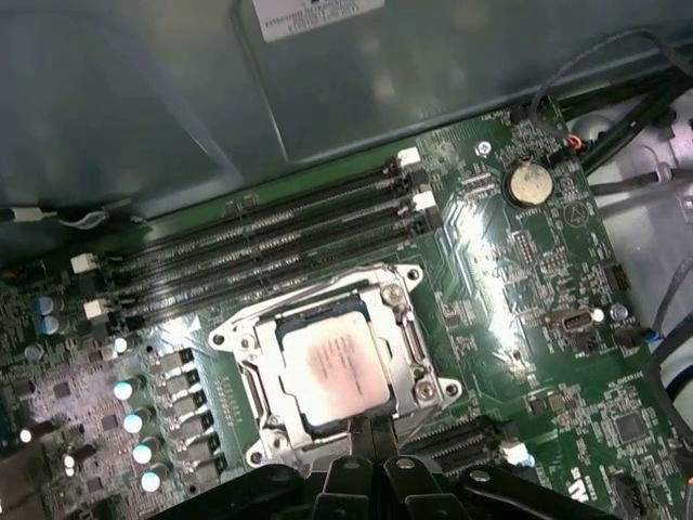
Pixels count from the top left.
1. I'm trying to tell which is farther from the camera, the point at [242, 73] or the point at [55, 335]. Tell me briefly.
The point at [55, 335] lies farther out.
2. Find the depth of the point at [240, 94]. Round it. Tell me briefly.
0.12 meters.
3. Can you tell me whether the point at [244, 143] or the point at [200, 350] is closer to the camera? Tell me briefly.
Going with the point at [244, 143].
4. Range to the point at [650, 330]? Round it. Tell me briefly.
I'd estimate 0.18 meters.
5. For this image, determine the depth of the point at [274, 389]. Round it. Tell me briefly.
The depth is 0.19 meters.
